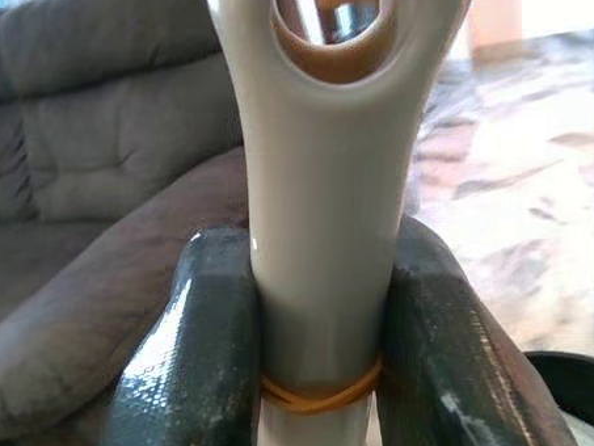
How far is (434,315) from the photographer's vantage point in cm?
6.7

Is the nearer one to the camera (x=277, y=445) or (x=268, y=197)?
(x=268, y=197)

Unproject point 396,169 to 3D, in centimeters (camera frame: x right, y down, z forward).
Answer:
(1.2, -0.7, 6.6)

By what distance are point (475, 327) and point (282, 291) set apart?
0.99 inches

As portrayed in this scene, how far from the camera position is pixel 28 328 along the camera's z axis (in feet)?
2.450

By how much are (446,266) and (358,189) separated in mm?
21

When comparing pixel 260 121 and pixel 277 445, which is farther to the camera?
pixel 277 445

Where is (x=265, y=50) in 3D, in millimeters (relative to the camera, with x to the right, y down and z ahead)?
(-4, -19, 58)

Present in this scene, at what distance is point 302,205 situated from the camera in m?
0.066

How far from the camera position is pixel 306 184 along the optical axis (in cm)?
6.4

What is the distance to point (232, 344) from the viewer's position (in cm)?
6.3

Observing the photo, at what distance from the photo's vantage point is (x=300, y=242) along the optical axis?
0.227 feet

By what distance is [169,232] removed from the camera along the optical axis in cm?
84.0

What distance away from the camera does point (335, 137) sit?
0.060 meters

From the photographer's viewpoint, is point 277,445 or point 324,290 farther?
point 277,445

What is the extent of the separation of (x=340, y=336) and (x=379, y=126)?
1.26 inches

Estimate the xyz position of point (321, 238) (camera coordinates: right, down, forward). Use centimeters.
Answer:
(0.3, 0.2, 6.8)

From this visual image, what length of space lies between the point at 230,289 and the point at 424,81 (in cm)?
3.5

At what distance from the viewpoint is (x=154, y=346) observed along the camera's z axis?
0.200ft

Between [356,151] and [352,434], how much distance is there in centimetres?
5.5
